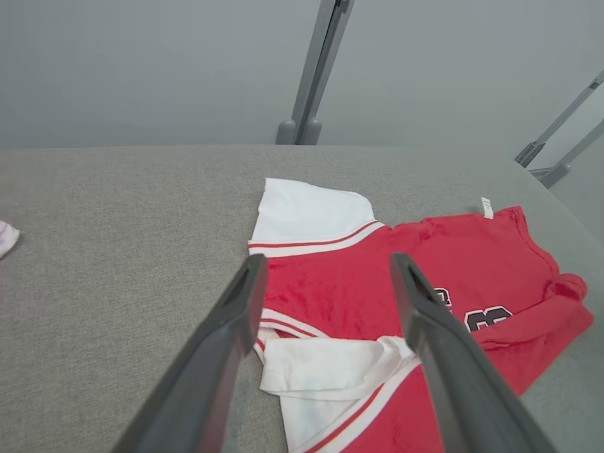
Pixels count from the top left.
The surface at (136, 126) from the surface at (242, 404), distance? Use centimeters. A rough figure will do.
~57 cm
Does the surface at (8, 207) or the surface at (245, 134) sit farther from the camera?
The surface at (245, 134)
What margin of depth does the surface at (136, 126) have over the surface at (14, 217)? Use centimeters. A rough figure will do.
~33 cm
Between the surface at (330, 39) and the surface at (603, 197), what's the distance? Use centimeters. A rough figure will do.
~113 cm
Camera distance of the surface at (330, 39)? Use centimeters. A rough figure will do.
~61 cm
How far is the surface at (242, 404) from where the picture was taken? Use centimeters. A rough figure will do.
~22 cm
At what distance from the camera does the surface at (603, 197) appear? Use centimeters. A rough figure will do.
~98 cm
